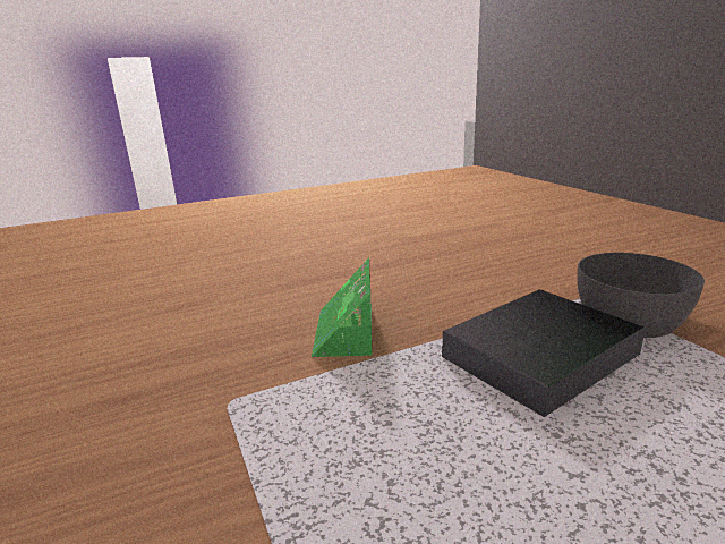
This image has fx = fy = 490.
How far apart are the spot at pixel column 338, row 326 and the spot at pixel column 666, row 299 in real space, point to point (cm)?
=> Approximately 32.0 cm
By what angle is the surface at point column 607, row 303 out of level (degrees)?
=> Approximately 81 degrees
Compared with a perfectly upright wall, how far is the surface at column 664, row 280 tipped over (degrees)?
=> Approximately 12 degrees
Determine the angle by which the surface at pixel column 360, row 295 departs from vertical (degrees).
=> Approximately 42 degrees
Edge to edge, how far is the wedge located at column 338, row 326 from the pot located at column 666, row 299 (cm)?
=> Approximately 22.9 cm
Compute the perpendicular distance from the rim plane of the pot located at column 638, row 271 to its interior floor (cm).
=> Approximately 5.4 cm
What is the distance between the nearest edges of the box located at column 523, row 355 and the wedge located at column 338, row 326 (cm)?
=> Approximately 7.0 cm
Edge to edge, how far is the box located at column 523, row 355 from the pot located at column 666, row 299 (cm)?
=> Approximately 0.9 cm
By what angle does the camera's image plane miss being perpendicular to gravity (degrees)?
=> Approximately 68 degrees
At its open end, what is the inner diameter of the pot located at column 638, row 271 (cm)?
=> Approximately 11.7 cm
